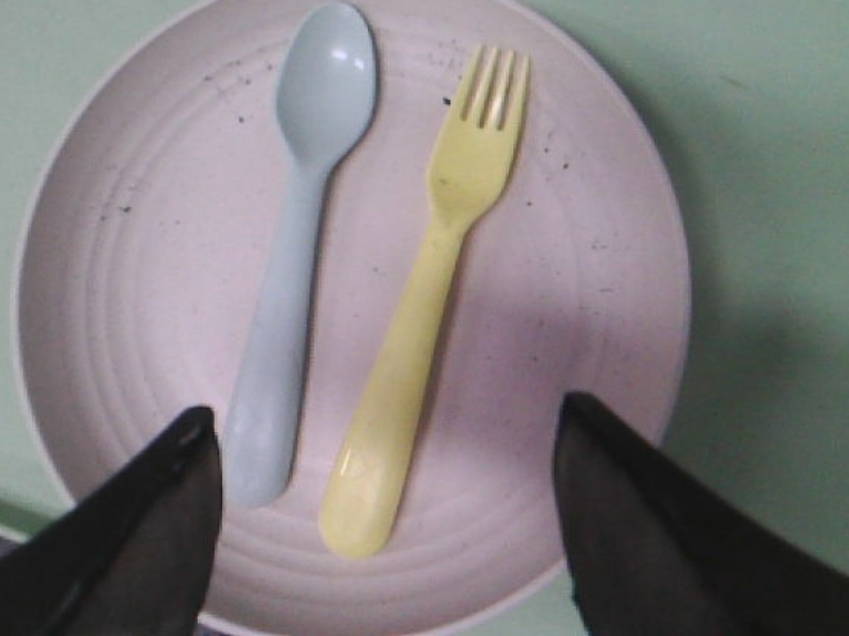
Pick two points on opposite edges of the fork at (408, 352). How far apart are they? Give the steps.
True span ≈ 16.2 cm
Edge pixels: (342, 555), (508, 50)
Span in the image = √((508 - 342)² + (555 - 50)²) = 532 px
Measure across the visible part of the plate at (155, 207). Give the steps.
True span ≈ 19.4 cm
Edge pixels: (17, 299), (688, 299)
Span in the image = 688 - 17 = 671 px
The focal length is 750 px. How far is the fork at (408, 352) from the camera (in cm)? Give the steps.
Depth = focal length × true span / span in the image = 750 × 16.2 / 532 = 22.8 cm
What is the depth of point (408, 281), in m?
0.238
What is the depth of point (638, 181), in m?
0.218
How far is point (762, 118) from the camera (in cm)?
23.7
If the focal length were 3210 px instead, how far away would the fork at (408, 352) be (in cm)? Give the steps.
Depth = focal length × true span / span in the image = 3210 × 16.2 / 532 = 97.7 cm
